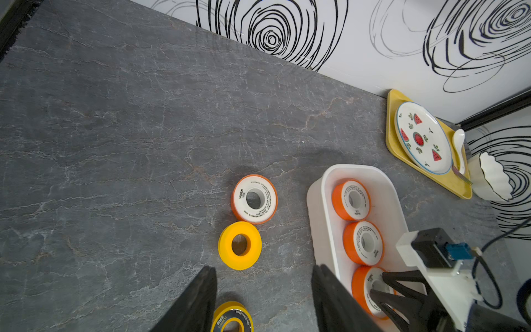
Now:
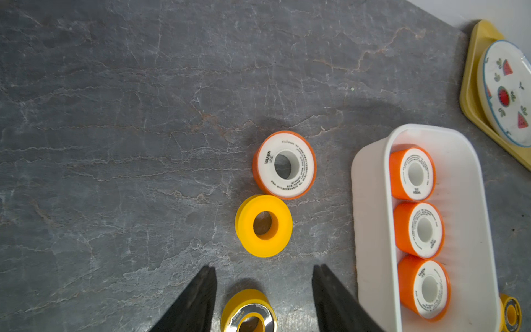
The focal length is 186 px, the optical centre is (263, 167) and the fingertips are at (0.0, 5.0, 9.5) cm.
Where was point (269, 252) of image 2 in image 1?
[244, 265]
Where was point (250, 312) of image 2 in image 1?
[231, 317]
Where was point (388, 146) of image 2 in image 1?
[323, 180]
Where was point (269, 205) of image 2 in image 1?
[243, 229]
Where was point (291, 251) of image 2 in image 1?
[264, 267]
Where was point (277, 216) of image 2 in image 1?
[250, 237]
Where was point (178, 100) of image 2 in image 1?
[175, 158]
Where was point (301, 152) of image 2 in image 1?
[266, 188]
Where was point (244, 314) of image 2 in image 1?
[226, 319]
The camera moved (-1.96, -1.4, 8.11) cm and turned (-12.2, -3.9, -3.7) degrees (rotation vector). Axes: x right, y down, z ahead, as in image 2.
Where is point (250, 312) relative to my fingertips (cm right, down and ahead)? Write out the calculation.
Same point in image 1: (231, 317)
Lens distortion: small
Without the rotation = (231, 317) rotated by (12.2, 3.9, 3.7) degrees = (240, 258)
Disparity in y = 258 - 312 = -54 px
Pixels from centre = 258 - 167 = 91 px
Depth = (focal length * move down - pixels from centre * move ahead) / disparity = (186 * (-1.4) - 91 * 8.11) / (-54) = (-260.4 - 738.01) / (-54) = -998.41 / (-54) = 18.5 cm
Right of the camera: about -1.4 cm
Down from the camera: about 13.5 cm
From the fingertips = (right, down, depth) - fingertips = (-1.4, 13.5, 18.5) - (0.0, 5.0, 9.5) = (-1.4, 8.5, 9.0) cm
Between the fingers? no
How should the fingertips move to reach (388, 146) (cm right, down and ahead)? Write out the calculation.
Same point in image 1: (323, 180)
Lens distortion: small
Without the rotation = (323, 180) rotated by (12.2, 3.9, 3.7) degrees = (338, 144)
Disparity in x = 338 - 388 = -50 px
Pixels from centre = 338 - 263 = 75 px
Depth = (focal length * move right - pixels from centre * move ahead) / disparity = (186 * (-1.96) - 75 * 8.11) / (-50) = (-364.56 - 608.25) / (-50) = -972.81 / (-50) = 19.5 cm
Right of the camera = (x - centre x) * depth / focal length = (388 - 263) * 19.5 / 186 = 13.1 cm
Down from the camera = (y - centre y) * depth / focal length = (146 - 167) * 19.5 / 186 = -2.2 cm
From the fingertips = (right, down, depth) - fingertips = (13.1, -2.2, 19.5) - (0.0, 5.0, 9.5) = (13.1, -7.2, 10.0) cm
Between the fingers? no
